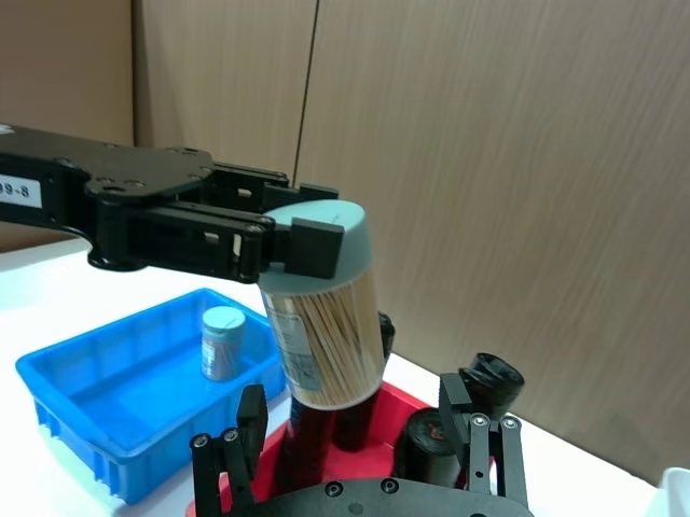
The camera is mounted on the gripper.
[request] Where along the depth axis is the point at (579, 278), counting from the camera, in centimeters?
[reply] The point at (579, 278) sits about 48.9 centimeters away.
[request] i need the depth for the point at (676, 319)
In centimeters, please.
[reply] The depth is 44.8 centimeters.
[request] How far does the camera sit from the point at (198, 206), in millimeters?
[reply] 139 millimeters.
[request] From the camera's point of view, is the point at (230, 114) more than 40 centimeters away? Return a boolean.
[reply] true
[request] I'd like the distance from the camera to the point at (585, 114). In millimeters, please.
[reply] Its depth is about 447 millimeters.
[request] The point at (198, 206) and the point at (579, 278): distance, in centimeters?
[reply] approx 47.7 centimeters
